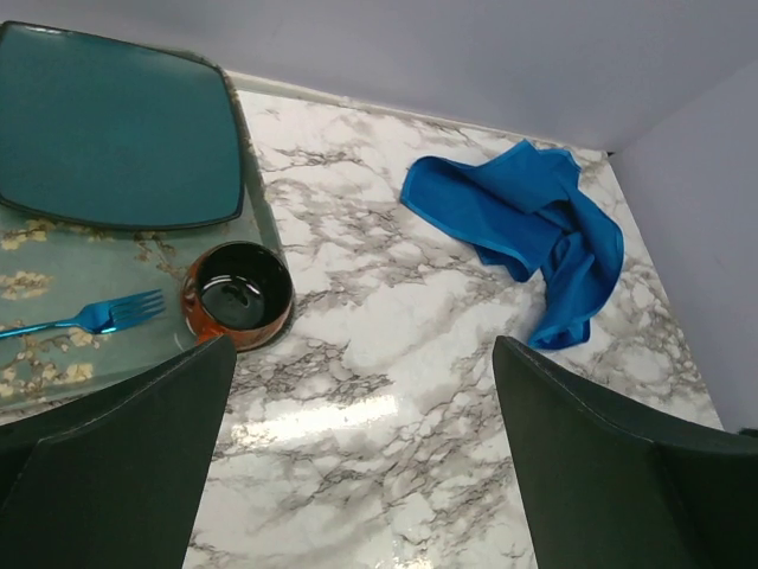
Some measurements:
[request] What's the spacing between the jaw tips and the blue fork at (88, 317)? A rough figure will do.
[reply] about 28 centimetres
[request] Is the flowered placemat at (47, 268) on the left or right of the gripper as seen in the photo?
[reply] left
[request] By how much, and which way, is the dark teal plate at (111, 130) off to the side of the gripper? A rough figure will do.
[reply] left: 21 centimetres
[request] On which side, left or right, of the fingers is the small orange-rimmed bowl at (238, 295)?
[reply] left
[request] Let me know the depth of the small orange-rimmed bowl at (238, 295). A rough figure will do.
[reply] about 38 centimetres
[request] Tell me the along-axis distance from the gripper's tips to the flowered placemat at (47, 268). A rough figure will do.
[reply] about 15 centimetres
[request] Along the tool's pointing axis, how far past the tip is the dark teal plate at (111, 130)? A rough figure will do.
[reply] about 26 centimetres
